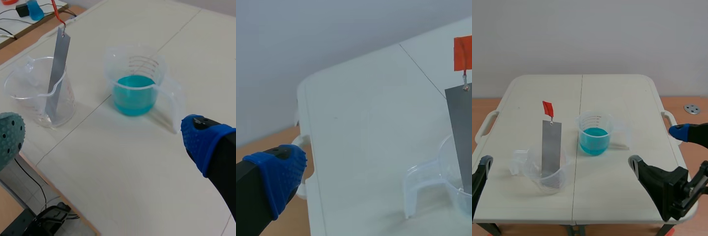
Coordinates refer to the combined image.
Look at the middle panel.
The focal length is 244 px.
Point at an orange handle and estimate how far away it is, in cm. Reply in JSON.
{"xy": [466, 52], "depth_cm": 22.4}
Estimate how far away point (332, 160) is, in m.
0.387
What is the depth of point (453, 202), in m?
0.294
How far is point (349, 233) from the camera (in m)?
0.301
